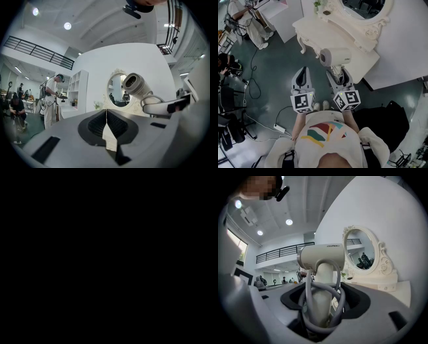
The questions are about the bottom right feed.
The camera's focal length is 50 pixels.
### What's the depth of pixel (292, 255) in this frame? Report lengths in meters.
Close to 3.55 m.

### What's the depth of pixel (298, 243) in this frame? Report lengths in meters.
Close to 4.15 m.

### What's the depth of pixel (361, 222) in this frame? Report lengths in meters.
Close to 0.41 m.

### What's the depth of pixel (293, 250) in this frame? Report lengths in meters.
Close to 3.76 m.

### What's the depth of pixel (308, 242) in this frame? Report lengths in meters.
Close to 4.28 m.

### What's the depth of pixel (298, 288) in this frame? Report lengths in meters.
Close to 0.07 m.

